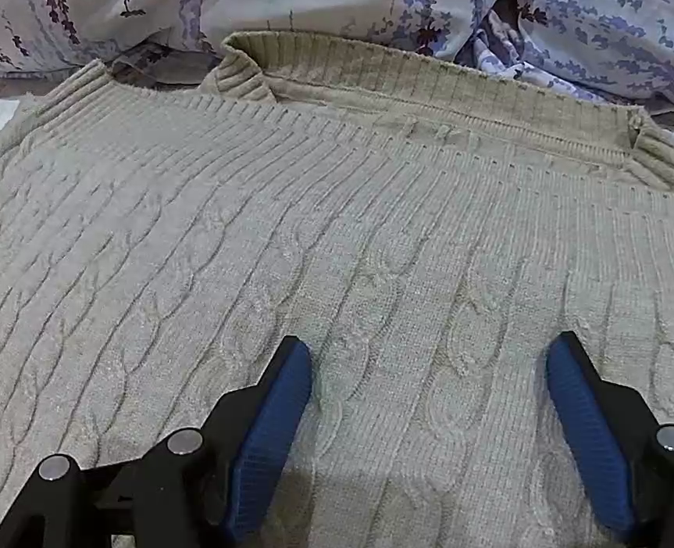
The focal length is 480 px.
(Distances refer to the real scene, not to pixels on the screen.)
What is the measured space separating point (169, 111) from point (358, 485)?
187 mm

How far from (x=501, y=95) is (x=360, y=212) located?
9.3cm

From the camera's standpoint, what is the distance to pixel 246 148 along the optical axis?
181mm

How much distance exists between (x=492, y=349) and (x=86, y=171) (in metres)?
0.17

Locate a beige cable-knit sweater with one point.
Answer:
(432, 249)

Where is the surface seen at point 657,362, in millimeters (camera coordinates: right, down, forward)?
(79, 25, 101)

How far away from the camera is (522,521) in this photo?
0.08m

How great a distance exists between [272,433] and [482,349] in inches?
2.14

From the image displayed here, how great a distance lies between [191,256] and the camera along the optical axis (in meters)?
0.14

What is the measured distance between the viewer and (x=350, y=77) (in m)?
0.20

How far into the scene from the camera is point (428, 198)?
155mm

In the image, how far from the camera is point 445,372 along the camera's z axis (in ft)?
0.36

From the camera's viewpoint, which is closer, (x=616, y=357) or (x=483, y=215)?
(x=616, y=357)

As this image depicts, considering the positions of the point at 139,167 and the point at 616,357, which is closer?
the point at 616,357

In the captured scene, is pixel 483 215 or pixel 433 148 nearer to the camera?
pixel 483 215

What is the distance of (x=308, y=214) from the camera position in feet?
0.49

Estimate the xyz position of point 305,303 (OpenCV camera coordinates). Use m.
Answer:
(-0.008, 0.008, 0.126)

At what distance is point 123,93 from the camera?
229 millimetres
